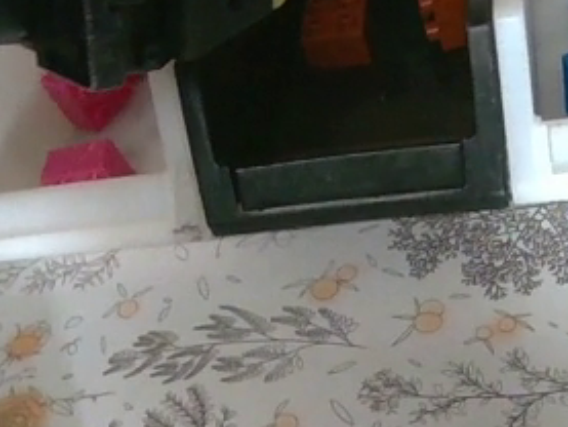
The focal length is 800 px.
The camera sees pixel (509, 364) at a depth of 27.9 centimeters.
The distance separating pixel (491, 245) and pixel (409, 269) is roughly 3.4 centimeters.
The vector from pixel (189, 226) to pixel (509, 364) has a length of 13.8 centimeters.
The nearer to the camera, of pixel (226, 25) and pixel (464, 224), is pixel (226, 25).
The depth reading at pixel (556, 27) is 37.3 centimeters.
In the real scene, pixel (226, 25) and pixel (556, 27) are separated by 18.6 centimeters, point to point.
